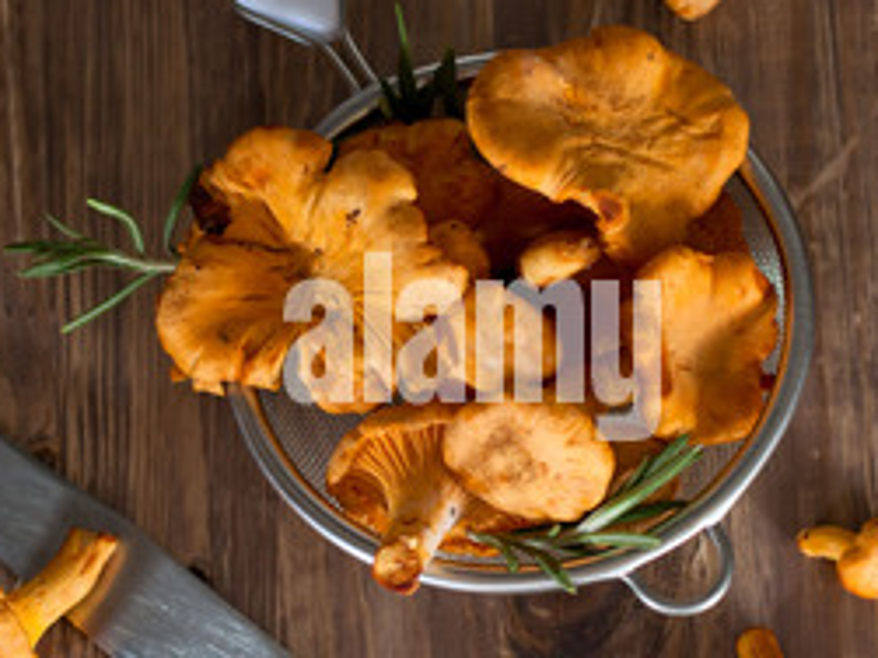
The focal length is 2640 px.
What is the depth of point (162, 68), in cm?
56.9
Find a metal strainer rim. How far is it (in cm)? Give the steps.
Position in the image: (680, 523)
Opposite edges: (295, 509), (813, 334)
Size in pixels = √((813 − 295)² + (509 − 334)²) = 547 px
True size ≈ 10.9 cm
Distance from the camera = focal length × true size ÷ size in pixels = 2640 × 10.9 ÷ 547 = 52.6 cm
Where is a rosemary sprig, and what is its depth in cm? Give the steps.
Position in the image: (599, 519)
Opposite edges: (508, 568), (697, 453)
Size in pixels = √((697 − 508)² + (568 − 453)²) = 221 px
True size ≈ 4.2 cm
Distance from the camera = focal length × true size ÷ size in pixels = 2640 × 4.2 ÷ 221 = 50.2 cm
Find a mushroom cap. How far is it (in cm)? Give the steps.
Position in the image: (292, 246)
Opposite edges: (162, 341), (414, 197)
Size in pixels = √((414 − 162)² + (341 − 197)²) = 290 px
True size ≈ 5.2 cm
Distance from the camera = focal length × true size ÷ size in pixels = 2640 × 5.2 ÷ 290 = 47.3 cm
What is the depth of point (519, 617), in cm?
55.3
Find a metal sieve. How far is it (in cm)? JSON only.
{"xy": [309, 8], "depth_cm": 53.6}
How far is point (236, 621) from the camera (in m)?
0.548
